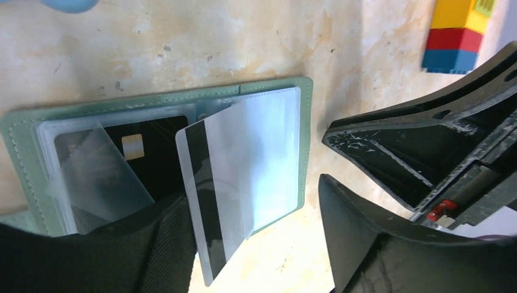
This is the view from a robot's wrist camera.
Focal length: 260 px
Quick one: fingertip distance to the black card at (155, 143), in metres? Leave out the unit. 0.06
